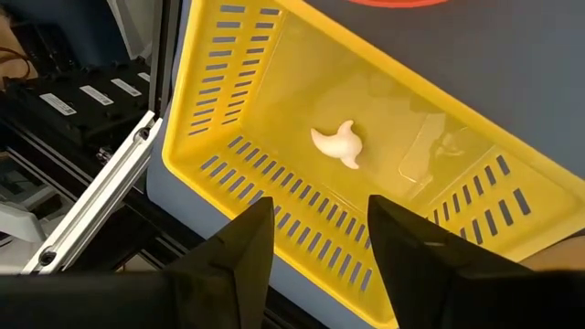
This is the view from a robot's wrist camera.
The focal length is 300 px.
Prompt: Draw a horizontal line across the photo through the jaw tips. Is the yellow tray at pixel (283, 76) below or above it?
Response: Above

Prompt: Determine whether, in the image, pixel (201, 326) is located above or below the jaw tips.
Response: Below

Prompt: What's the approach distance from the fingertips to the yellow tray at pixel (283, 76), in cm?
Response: 8.3 centimeters

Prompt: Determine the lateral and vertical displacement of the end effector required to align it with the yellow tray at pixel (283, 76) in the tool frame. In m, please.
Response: Left by 0.015 meters and up by 0.043 meters

